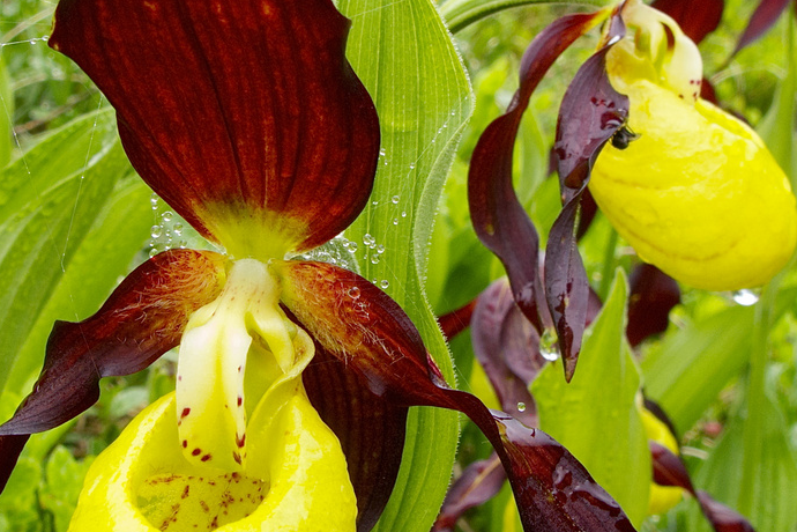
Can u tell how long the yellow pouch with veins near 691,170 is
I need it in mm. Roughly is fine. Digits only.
36

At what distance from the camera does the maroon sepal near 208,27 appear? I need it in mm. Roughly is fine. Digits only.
84

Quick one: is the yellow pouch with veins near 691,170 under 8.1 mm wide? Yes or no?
No

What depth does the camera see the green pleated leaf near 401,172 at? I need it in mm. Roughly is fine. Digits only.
94

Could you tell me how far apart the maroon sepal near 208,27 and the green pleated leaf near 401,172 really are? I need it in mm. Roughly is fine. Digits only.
19

